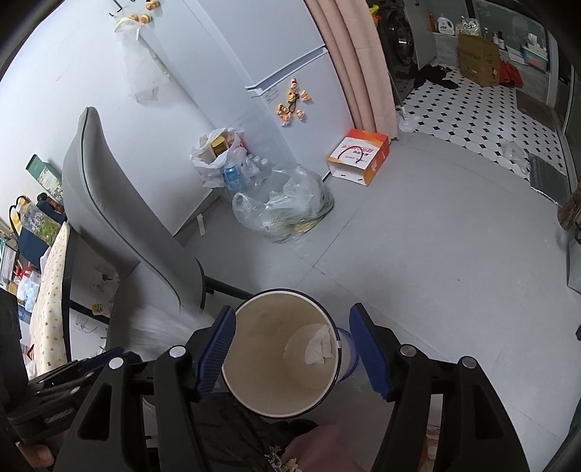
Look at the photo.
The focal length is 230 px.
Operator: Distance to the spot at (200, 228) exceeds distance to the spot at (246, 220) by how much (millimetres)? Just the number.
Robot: 358
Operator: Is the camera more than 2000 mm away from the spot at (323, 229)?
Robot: No.
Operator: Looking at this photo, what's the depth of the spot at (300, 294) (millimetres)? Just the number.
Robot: 381
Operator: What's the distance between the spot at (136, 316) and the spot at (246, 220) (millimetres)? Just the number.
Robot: 548
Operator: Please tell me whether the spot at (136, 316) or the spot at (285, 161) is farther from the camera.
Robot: spot at (285, 161)
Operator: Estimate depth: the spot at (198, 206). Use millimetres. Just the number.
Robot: 1284
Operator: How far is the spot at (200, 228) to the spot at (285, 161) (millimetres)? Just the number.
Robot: 648
